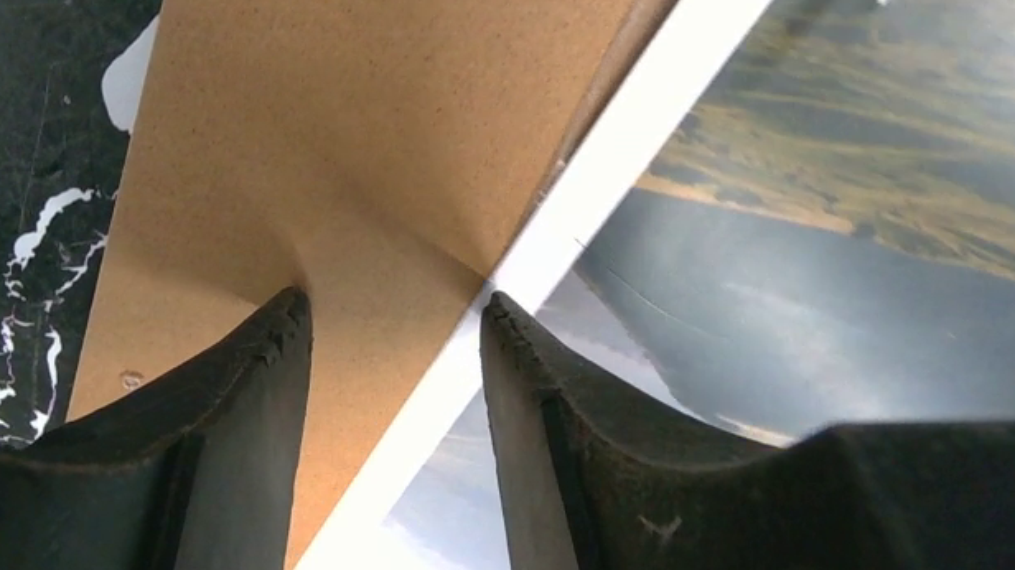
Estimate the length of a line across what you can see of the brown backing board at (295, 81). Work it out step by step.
Actual span ≈ 7.2 cm
Endpoints: (163, 13), (526, 202)
Span in the image = sqrt((526 - 163)^2 + (202 - 13)^2) = 409 px
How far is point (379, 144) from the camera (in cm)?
12.8
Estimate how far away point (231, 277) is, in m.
0.145
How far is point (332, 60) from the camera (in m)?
0.119
